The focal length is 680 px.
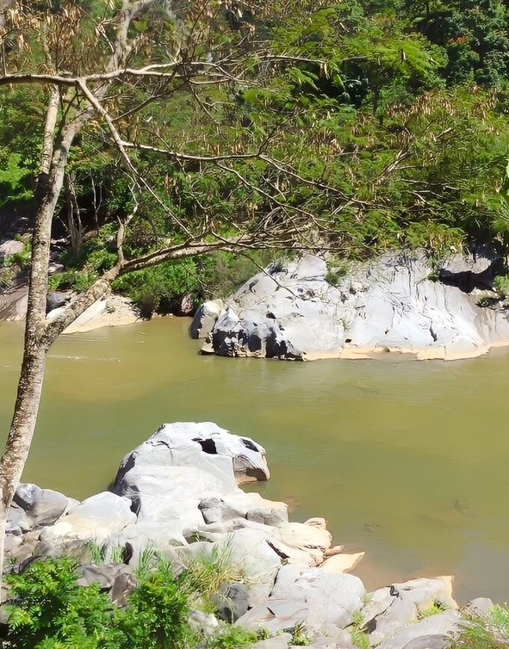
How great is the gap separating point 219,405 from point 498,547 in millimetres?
4832

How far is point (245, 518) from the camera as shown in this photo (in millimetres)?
6243

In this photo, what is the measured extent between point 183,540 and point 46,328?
3030 millimetres

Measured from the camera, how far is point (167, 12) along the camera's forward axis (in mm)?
3720

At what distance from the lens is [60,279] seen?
16.4 metres

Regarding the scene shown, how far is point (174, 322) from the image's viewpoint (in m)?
15.5

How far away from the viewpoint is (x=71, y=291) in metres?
16.1

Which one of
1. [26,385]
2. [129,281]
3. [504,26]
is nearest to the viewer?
[26,385]

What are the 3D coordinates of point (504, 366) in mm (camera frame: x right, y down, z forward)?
(4292, 719, 11759)

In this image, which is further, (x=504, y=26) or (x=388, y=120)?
(x=504, y=26)

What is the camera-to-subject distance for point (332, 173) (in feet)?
14.8

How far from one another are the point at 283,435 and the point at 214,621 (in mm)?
4694

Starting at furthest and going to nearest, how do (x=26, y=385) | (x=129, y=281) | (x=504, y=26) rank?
(x=504, y=26), (x=129, y=281), (x=26, y=385)

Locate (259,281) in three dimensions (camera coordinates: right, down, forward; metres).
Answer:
(0.10, -0.87, 13.68)

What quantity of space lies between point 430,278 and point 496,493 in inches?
288

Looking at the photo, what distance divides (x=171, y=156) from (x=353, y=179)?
1.05 metres

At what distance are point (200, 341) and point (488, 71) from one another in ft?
49.9

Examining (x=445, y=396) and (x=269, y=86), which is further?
(x=445, y=396)

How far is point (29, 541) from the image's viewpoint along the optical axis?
5.44m

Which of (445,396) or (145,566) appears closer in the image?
(145,566)

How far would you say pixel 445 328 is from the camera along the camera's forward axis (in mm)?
12775

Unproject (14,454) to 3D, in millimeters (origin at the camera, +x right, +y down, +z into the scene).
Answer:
(-1114, 605, 3153)

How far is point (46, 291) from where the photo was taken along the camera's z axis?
336cm
